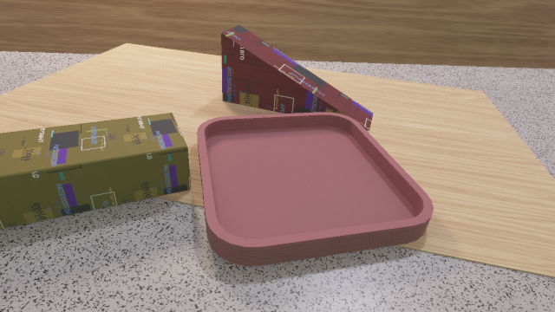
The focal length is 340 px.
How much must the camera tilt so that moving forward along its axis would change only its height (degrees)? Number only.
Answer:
58
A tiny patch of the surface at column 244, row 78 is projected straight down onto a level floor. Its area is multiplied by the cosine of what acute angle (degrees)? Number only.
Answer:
90
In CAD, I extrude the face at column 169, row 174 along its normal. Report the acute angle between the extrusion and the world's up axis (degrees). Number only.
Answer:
90
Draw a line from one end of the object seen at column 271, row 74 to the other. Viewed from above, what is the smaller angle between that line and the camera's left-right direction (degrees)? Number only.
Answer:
18
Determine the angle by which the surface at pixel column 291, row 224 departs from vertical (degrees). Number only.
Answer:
90
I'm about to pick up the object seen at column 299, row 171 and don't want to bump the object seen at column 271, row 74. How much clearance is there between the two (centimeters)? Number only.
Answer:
0.8
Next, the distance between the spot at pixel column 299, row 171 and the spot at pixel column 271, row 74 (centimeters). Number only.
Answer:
13.5
